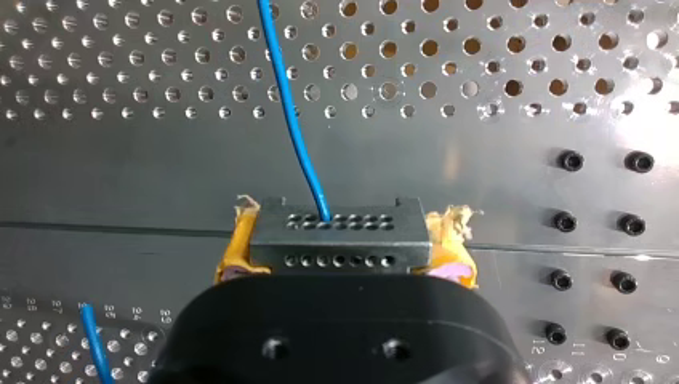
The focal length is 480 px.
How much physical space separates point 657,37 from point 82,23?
0.294m

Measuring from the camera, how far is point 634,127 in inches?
8.85

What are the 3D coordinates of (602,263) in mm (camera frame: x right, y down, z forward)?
(133, 33, 241)

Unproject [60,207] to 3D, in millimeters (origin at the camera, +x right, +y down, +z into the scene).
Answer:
(-174, 6, 302)

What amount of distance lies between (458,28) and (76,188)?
241 millimetres

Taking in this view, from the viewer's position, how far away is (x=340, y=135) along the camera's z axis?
25.5 centimetres

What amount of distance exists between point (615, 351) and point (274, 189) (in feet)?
0.655

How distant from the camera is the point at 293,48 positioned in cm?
24.9

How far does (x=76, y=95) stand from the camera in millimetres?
283

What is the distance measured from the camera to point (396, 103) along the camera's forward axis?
245mm

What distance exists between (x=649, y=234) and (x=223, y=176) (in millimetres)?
223

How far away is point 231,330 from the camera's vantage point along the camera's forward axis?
0.076 m

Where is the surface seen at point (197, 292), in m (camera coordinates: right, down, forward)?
(-0.086, 0.058, 0.295)

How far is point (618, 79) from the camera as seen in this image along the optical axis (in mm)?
222

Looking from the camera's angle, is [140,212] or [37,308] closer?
[140,212]

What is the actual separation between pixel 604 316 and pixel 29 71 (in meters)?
0.349

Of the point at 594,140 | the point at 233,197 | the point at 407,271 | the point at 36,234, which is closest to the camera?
the point at 407,271

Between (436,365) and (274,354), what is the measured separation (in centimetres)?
2.5

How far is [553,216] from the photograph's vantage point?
0.792ft

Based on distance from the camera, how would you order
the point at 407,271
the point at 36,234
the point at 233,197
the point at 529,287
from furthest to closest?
the point at 36,234 > the point at 233,197 > the point at 529,287 > the point at 407,271

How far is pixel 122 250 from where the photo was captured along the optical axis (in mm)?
299

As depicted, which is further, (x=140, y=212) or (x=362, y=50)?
(x=140, y=212)

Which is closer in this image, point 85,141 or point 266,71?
point 266,71
